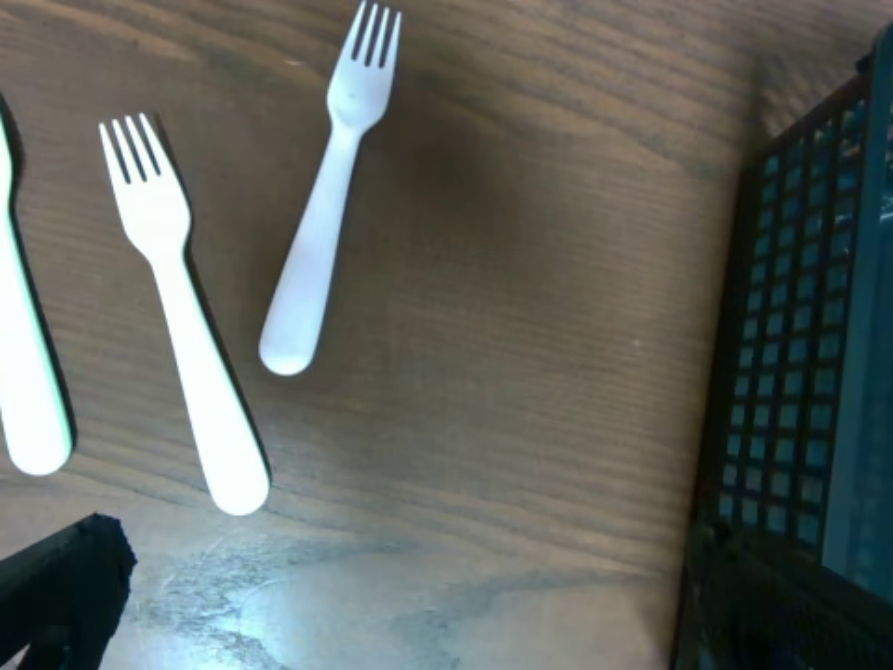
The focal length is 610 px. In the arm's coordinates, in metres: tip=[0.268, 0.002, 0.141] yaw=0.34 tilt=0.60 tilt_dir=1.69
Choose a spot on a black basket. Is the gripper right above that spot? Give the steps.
Black basket: at (853, 410)
Spot straight below the gripper: (345, 467)
Offset right in the image: about 0.152 m
Offset up in the image: about 0.024 m
Image right, in the arm's axes = (cos(yaw), sin(yaw)) = (cos(0.34), sin(0.34)) = (0.943, 0.333)
Image up, in the arm's axes = (-sin(yaw), cos(yaw)) = (-0.333, 0.943)
Move = offset right * image right + offset up * image up = 0.152 * (0.943, 0.333) + 0.024 * (-0.333, 0.943) = (0.135, 0.073) m
Target = tip + move = (0.268, 0.002) + (0.135, 0.073) = (0.403, 0.075) m
Distance to move = sqrt(0.135^2 + 0.073^2) = 0.153 m
Lined up (within 0.02 m)? 0.153 >= 0.02, so no
